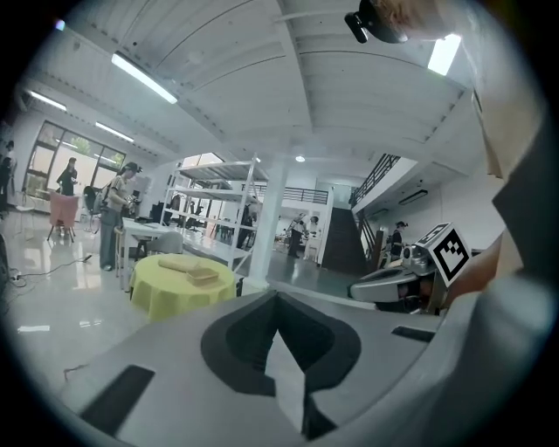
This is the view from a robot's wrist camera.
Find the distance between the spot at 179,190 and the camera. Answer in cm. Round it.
208 cm
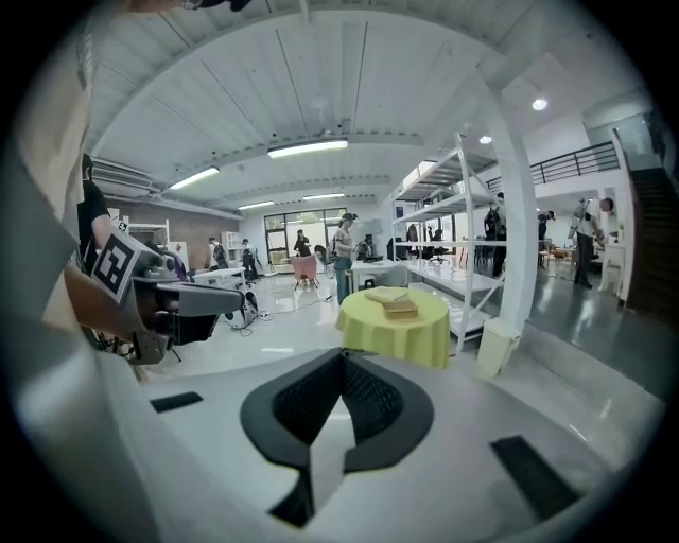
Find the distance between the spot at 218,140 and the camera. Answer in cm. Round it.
173 cm
